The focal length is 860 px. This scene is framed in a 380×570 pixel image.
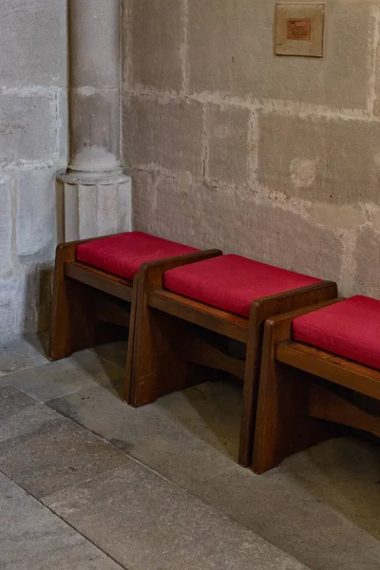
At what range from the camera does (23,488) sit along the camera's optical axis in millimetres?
2807

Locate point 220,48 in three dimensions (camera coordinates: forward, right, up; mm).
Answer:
(3562, 128, 979)

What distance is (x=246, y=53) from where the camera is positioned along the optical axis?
3461mm

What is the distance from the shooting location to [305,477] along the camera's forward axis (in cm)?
292

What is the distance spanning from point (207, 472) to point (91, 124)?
185 centimetres

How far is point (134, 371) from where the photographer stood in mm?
3457

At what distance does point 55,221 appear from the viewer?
13.8ft

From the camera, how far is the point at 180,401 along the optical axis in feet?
11.5

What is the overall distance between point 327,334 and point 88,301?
1.54 meters

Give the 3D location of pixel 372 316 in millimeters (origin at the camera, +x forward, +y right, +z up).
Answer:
(2852, 607, -106)

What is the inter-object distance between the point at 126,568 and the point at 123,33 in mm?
2536

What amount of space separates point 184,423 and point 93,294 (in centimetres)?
92

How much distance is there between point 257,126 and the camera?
348 cm

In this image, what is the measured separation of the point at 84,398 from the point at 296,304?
1.02 m

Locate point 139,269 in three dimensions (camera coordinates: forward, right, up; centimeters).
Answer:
(338, -20, 6)

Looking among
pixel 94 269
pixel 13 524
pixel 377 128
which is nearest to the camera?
pixel 13 524

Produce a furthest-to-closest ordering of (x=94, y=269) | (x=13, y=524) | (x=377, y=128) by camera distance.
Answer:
(x=94, y=269) → (x=377, y=128) → (x=13, y=524)

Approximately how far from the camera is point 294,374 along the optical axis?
2.97 meters

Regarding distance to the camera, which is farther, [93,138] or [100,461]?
[93,138]

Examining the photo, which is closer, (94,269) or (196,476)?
(196,476)

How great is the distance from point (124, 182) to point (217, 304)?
1.21 metres

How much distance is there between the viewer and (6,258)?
13.3 feet

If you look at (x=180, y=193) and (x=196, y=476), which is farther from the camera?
(x=180, y=193)
